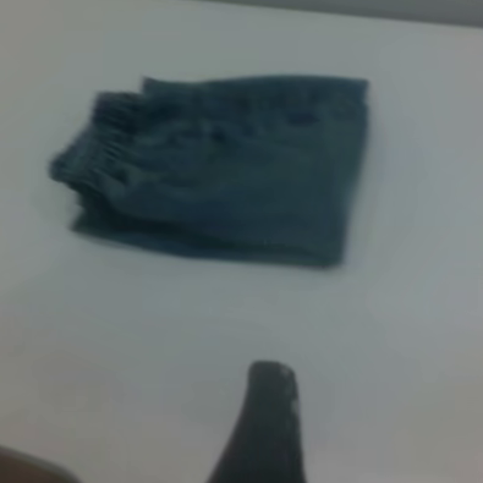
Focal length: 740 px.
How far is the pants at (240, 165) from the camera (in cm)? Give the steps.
Physical span: about 27.0 cm
Endpoints: (63, 151), (359, 175)
Span in the image = sqrt((359 - 63)^2 + (175 - 151)^2) = 297 px
Distance = focal length * physical span / span in the image = 740 * 27.0 / 297 = 67.3 cm
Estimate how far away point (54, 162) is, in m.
0.686
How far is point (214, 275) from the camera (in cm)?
63.3
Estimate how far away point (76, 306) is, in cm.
63.3
